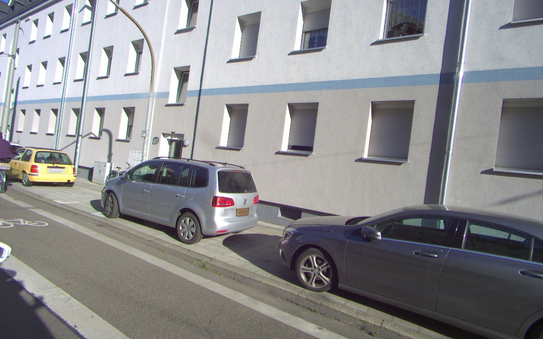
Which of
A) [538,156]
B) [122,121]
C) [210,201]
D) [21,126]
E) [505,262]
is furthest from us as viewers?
[21,126]

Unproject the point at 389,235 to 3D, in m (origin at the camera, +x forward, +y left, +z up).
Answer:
(3.63, -1.52, -0.73)

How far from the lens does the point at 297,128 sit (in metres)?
8.79

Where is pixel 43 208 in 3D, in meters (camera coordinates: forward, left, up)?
(7.45, 6.12, -0.82)

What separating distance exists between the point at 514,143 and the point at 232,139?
7.87 metres

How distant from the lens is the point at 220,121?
9.99 meters

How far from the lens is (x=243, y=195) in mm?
5883

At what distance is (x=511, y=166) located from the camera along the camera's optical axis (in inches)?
239

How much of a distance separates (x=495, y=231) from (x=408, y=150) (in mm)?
4203

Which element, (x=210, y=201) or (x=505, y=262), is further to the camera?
(x=210, y=201)

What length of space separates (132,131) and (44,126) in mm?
8395

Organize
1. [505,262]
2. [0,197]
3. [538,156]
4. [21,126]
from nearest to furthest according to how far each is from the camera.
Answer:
[505,262] < [538,156] < [0,197] < [21,126]

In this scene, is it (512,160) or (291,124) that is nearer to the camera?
(512,160)

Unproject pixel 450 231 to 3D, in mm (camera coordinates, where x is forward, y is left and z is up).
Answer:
(3330, -2124, -626)

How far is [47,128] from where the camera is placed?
17209 millimetres

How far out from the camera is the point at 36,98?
18.5 m

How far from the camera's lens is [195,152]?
1050 cm

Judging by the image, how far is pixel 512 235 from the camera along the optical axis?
2996 mm

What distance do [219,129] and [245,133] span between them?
1.11 meters

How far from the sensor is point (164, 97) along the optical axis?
11.8m

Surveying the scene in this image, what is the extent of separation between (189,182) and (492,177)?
6365 mm

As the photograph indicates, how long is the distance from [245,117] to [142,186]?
470cm

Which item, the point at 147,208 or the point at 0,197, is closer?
the point at 147,208
